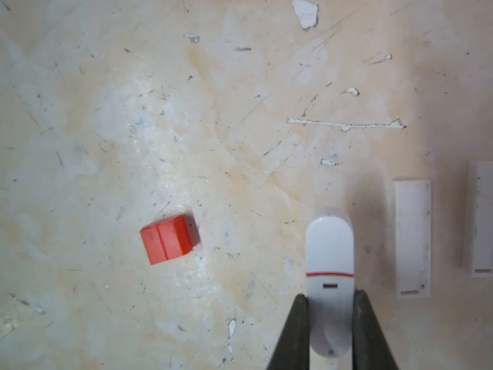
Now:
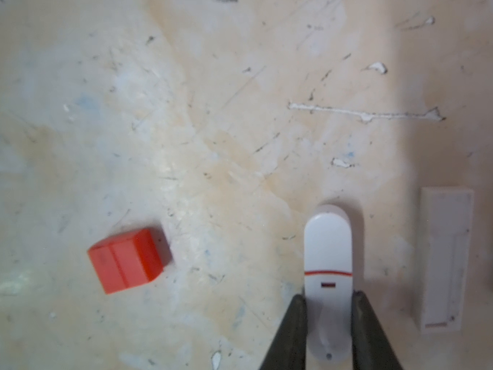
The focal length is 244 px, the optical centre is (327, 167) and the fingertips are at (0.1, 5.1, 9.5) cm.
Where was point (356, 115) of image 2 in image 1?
[337, 126]
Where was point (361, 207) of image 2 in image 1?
[344, 196]
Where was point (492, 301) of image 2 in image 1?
[456, 273]
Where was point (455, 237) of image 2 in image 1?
[418, 218]
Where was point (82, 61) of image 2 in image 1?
[142, 94]
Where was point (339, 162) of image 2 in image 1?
[327, 162]
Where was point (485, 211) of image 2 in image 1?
[444, 198]
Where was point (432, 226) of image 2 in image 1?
[399, 209]
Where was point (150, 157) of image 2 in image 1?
[186, 161]
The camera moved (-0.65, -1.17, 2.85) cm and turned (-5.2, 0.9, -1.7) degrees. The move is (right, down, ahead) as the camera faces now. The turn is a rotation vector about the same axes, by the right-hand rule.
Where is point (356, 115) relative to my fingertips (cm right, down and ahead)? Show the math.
In image 1: (337, 126)
Lens distortion: small
Without the rotation = (337, 126) rotated by (5.2, -0.9, 1.7) degrees = (335, 103)
Parallax in x = 335 − 356 = -21 px
Pixels from centre = 335 − 327 = 8 px
Depth = (focal length × move right − pixels from centre × move ahead) / parallax = (244 × (-0.65) − 8 × 2.85) / (-21) = (-158.6 − 22.8) / (-21) = -181.4 / (-21) = 8.6 cm
Right of the camera = (x − centre x) × depth / focal length = (356 − 327) × 8.6 / 244 = 1.0 cm
Down from the camera = (y − centre y) × depth / focal length = (115 − 167) × 8.6 / 244 = -1.8 cm
From the fingertips = (right, down, depth) − fingertips = (1.0, -1.8, 8.6) − (0.1, 5.1, 9.5) = (0.9, -6.9, -0.9) cm
Between the fingers? no
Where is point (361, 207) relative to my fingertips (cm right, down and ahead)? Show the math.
In image 1: (344, 196)
Lens distortion: small
Without the rotation = (344, 196) rotated by (5.2, -0.9, 1.7) degrees = (340, 174)
Parallax in y = 174 − 207 = -33 px
Pixels from centre = 174 − 167 = 7 px
Depth = (focal length × move down − pixels from centre × move ahead) / parallax = (244 × (-1.17) − 7 × 2.85) / (-33) = (-285.48 − 19.95) / (-33) = -305.43 / (-33) = 9.3 cm
Right of the camera = (x − centre x) × depth / focal length = (361 − 327) × 9.3 / 244 = 1.3 cm
Down from the camera = (y − centre y) × depth / focal length = (207 − 167) × 9.3 / 244 = 1.5 cm
From the fingertips = (right, down, depth) − fingertips = (1.3, 1.5, 9.3) − (0.1, 5.1, 9.5) = (1.2, -3.6, -0.2) cm
Between the fingers? no
